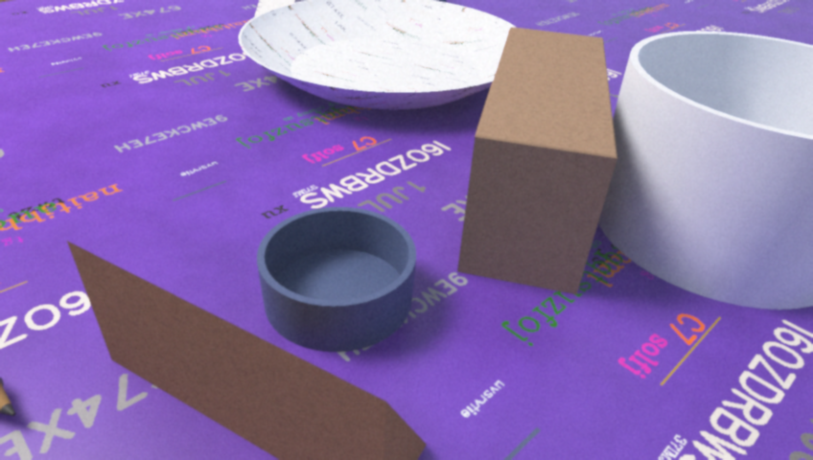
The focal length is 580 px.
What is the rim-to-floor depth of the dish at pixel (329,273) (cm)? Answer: 2.7 cm
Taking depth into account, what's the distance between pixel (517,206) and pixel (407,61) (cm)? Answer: 34.2 cm
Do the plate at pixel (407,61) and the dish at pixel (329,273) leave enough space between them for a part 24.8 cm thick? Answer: no
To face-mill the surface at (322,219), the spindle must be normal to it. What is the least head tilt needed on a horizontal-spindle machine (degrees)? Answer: 1 degree
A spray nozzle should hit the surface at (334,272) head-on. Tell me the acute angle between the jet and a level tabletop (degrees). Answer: 90 degrees
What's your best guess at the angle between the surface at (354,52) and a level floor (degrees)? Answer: 0 degrees
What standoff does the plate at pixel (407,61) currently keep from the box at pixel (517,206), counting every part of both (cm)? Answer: 2.1 cm
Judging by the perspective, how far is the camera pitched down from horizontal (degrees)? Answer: 36 degrees
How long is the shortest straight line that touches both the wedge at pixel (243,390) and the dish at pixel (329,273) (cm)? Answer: 1.5 cm
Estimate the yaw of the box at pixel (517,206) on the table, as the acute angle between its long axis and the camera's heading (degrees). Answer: 12 degrees
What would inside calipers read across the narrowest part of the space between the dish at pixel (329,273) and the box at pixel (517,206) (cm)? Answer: 2.9 cm
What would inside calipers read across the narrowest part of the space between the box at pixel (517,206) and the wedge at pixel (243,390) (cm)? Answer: 10.6 cm
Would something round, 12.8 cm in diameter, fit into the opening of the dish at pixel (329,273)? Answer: no
